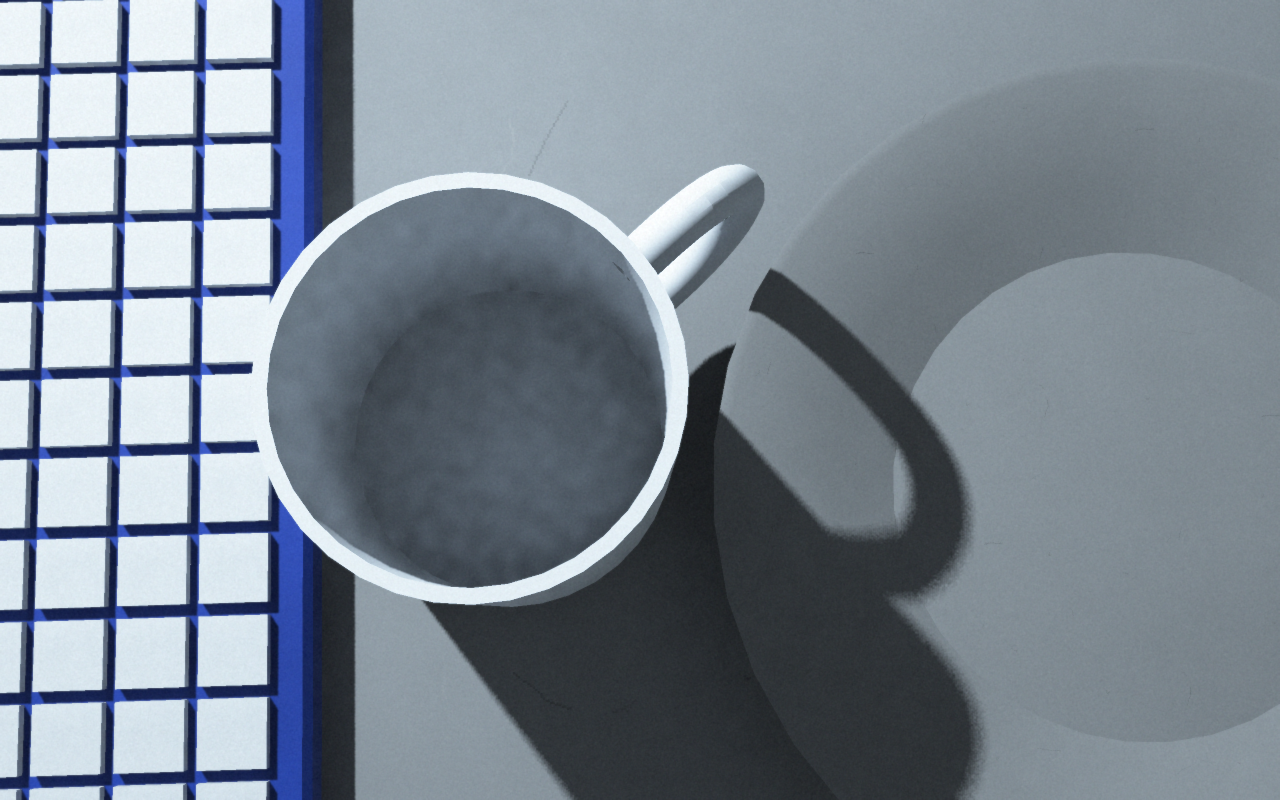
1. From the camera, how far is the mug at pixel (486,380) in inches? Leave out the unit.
14.1
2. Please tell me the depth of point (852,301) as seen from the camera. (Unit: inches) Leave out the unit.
13.8
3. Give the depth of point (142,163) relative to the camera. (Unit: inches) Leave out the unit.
13.8
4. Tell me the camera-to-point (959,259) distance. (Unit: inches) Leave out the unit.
14.1
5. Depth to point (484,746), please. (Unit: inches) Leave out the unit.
13.7
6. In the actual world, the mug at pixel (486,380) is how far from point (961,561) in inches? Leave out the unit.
4.9
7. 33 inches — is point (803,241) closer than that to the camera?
yep
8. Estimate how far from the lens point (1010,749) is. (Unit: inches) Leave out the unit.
13.4
